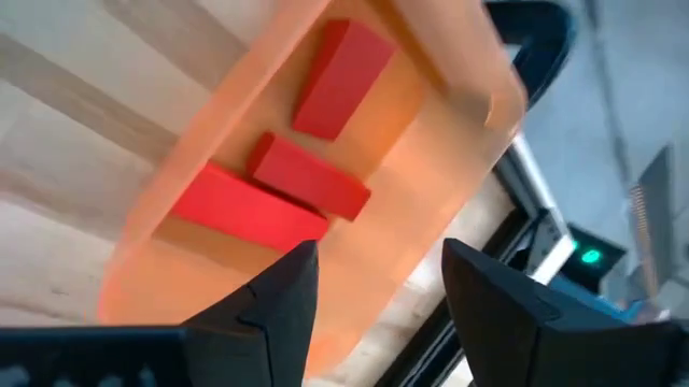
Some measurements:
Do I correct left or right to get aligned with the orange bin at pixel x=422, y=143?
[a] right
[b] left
a
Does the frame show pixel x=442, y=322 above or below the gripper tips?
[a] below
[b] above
a
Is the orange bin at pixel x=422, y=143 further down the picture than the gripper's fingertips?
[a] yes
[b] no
b
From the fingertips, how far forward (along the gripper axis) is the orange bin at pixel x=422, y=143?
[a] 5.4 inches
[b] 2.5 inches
a
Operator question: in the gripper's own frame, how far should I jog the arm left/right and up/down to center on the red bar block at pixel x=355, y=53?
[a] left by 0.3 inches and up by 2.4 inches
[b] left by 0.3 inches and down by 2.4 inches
a
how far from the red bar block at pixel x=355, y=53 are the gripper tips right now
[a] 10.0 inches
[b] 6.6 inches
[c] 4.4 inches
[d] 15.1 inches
c
